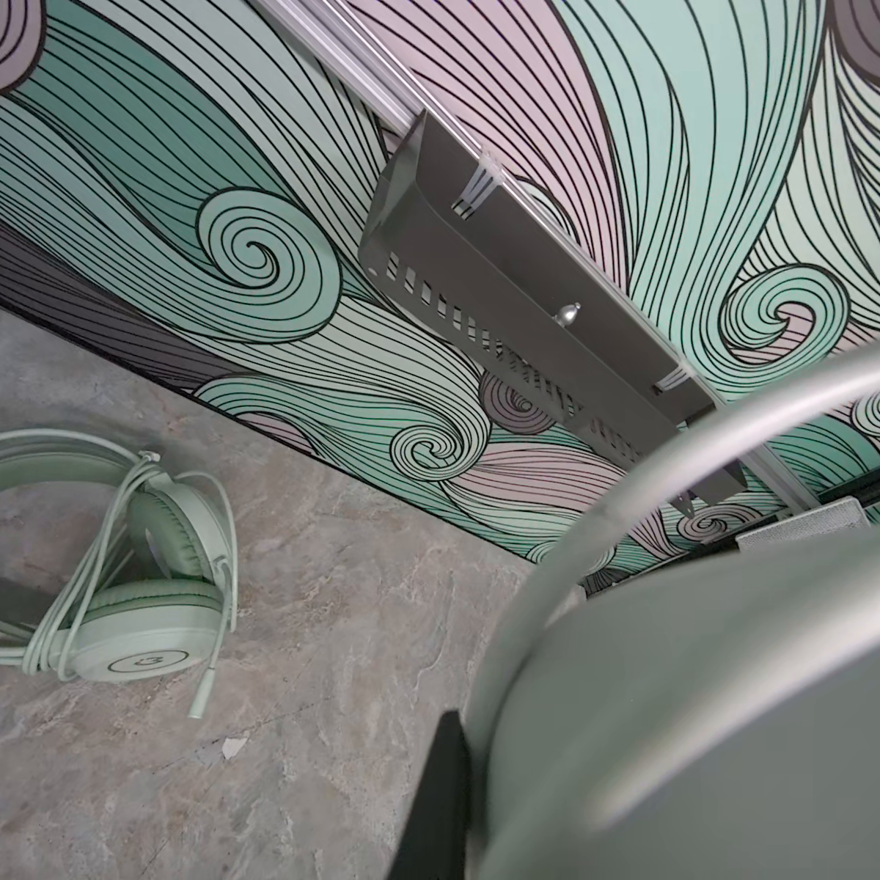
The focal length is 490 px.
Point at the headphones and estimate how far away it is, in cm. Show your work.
Location: (129, 628)
Edges: (30, 673), (92, 436)
Apparent size = √((92 - 30)² + (673 - 436)²) = 245 px
Real size ≈ 18.1 cm
Depth = focal length × real size / apparent size = 490 × 18.1 / 245 = 36.2 cm
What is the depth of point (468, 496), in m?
0.745
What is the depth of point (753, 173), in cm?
41.4
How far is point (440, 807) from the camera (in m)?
0.066
